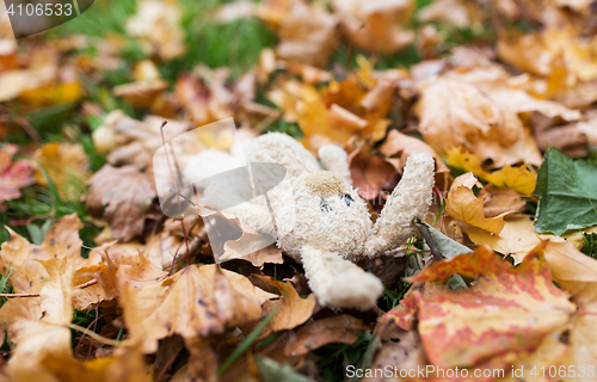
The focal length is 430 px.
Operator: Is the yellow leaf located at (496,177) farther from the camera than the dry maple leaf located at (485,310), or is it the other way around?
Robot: The yellow leaf.
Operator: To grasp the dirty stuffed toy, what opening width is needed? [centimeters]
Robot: ~10.5 cm.
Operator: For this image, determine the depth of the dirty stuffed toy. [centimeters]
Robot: ~32.6 cm.
